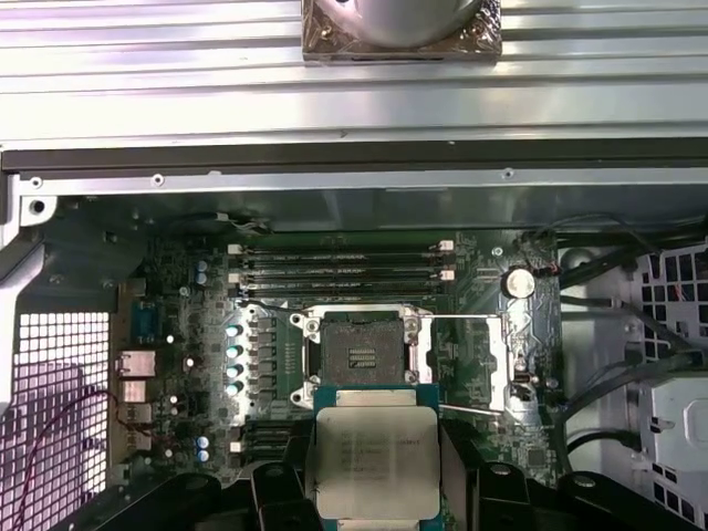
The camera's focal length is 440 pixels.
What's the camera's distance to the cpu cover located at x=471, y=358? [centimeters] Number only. 31.3
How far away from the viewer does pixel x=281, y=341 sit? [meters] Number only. 0.316
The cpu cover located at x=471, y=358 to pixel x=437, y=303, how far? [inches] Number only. 1.8
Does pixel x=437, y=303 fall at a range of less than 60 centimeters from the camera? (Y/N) Y
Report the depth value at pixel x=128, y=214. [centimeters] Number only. 24.9
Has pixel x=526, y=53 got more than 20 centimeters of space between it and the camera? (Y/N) Y
